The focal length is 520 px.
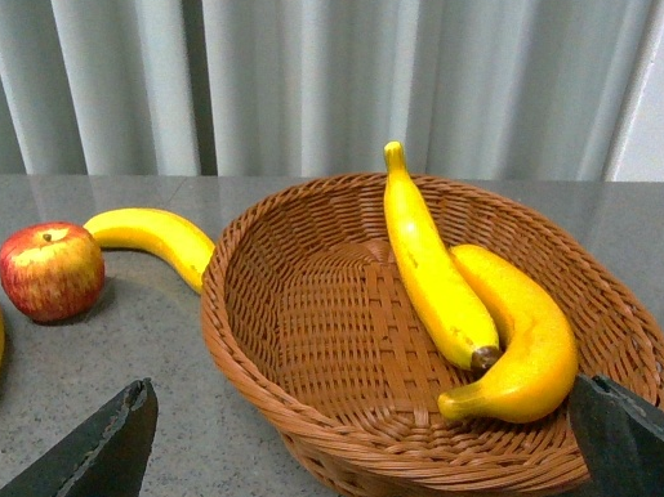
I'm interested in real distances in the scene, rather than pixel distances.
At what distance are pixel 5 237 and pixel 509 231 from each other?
0.473 metres

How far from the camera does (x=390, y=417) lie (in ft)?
0.936

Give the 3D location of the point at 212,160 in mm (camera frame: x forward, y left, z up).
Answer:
(684, 160, 117)

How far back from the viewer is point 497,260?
14.66 inches

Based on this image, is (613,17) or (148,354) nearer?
(148,354)

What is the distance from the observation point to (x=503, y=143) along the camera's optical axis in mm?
687

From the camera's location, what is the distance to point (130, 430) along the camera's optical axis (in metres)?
0.083

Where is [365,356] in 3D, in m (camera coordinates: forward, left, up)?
(0.329, -0.021, -0.069)

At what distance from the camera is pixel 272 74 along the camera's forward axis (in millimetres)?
645

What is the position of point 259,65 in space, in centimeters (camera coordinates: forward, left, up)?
(63.8, 8.9, 22.5)

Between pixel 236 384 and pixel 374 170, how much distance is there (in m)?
0.506

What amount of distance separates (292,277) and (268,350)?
9.5cm

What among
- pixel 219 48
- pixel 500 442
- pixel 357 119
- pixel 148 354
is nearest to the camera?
pixel 500 442

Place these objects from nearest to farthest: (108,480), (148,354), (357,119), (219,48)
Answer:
1. (108,480)
2. (148,354)
3. (219,48)
4. (357,119)

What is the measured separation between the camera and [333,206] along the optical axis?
1.507ft

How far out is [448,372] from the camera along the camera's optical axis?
0.320m

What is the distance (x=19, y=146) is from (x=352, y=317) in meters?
0.564

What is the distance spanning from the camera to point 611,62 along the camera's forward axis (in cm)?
63.9

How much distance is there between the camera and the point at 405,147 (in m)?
0.678

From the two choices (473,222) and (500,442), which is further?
(473,222)

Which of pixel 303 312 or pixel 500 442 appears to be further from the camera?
pixel 303 312

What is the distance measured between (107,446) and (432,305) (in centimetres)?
27.6
